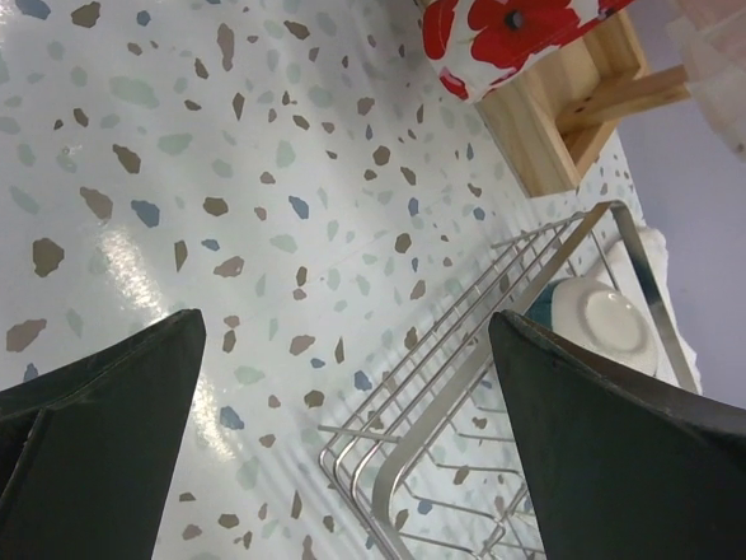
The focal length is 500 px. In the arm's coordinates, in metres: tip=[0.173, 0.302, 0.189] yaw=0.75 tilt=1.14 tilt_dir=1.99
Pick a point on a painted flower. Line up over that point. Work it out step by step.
Painted flower: pixel (519, 18)
Going straight down, the gripper lands at: (175, 331)
Error right in the image ~ 0.125 m
Error up in the image ~ 0.161 m
Image right, in the arm's axes = (cos(yaw), sin(yaw)) = (cos(0.75), sin(0.75)) = (0.732, 0.682)
Image up, in the arm's axes = (-sin(yaw), cos(yaw)) = (-0.682, 0.732)
Move = error right * image right + error up * image up = 0.125 * (0.732, 0.682) + 0.161 * (-0.682, 0.732) = (-0.018, 0.203) m
Goal = tip + move = (0.173, 0.302) + (-0.018, 0.203) = (0.155, 0.505) m
Length of the move = sqrt((-0.018)**2 + 0.203**2) = 0.204 m
Lined up before the move (within 0.02 m)? 0.204 >= 0.02, so no
